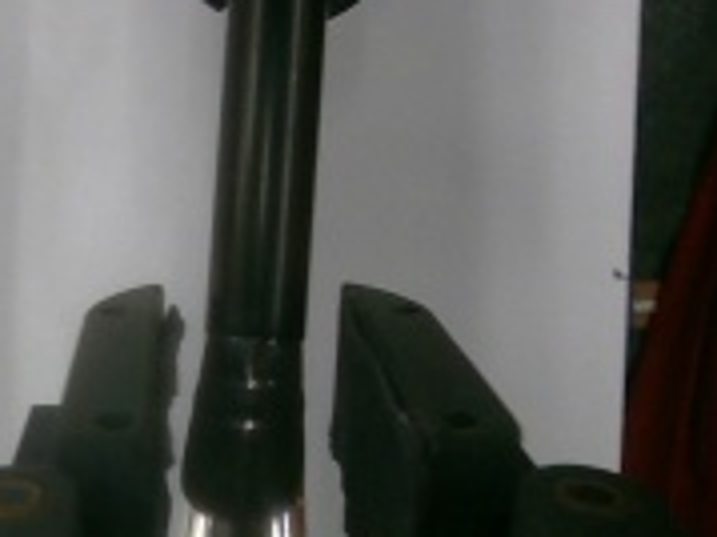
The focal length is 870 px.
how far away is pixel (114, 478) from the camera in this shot approximately 0.071 metres
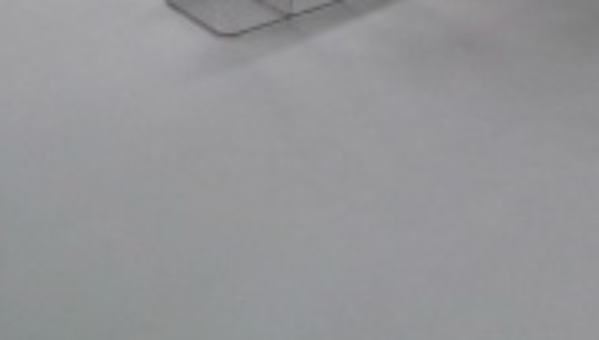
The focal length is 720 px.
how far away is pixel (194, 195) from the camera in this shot approximately 0.259 metres
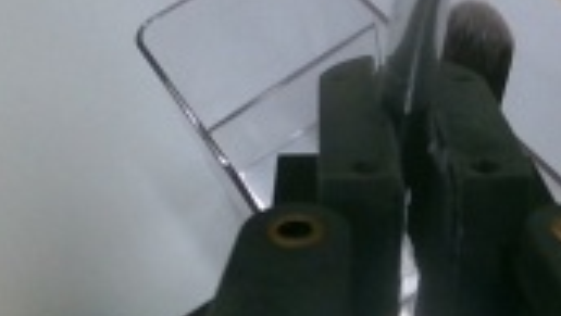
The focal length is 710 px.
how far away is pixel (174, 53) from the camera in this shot approximately 0.217 metres
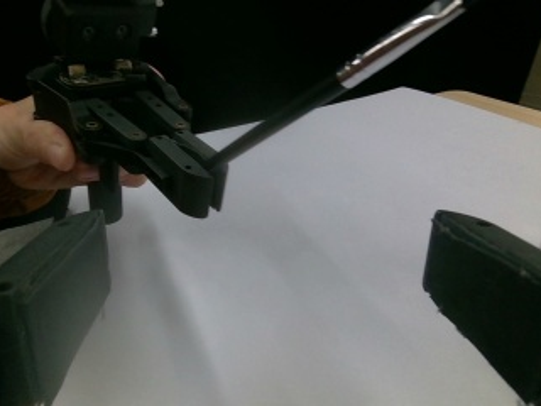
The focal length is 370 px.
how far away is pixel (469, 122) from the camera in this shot approximately 0.450 metres
